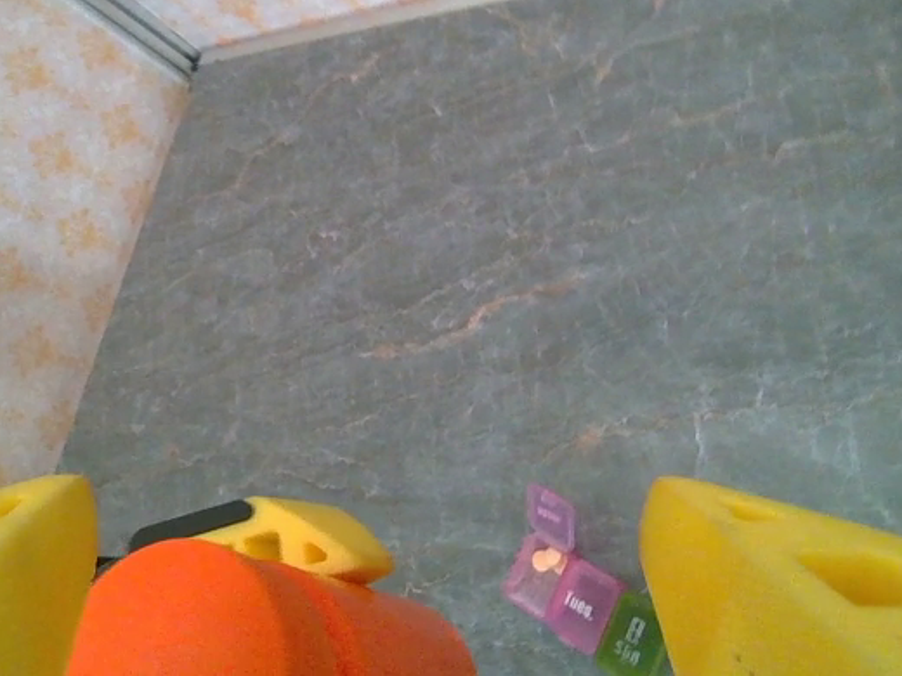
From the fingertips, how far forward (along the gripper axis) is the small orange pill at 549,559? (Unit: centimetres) 20.0 cm
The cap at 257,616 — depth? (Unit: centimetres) 10.4 cm
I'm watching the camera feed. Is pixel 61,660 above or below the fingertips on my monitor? below
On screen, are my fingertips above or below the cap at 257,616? above
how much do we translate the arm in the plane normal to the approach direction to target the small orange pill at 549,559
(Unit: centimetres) right by 10.3 cm, down by 25.1 cm
